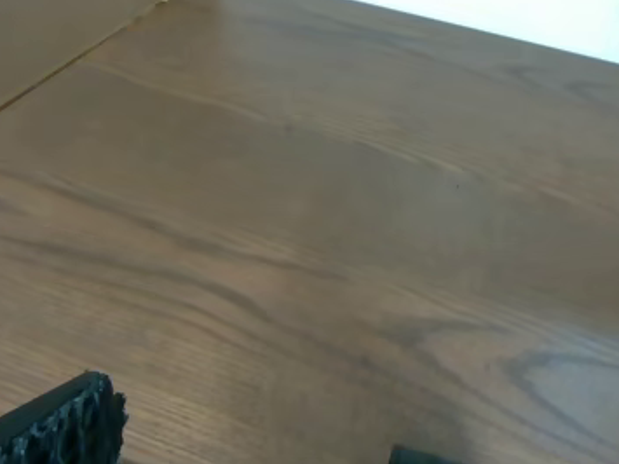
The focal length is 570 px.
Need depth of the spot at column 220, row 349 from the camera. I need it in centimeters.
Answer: Roughly 45.4 cm.
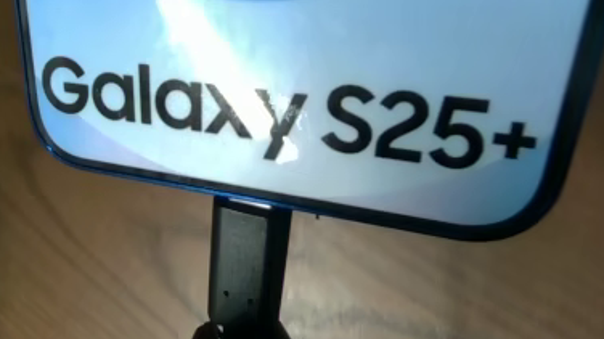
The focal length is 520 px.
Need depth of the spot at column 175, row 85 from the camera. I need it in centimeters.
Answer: Roughly 7.1 cm.
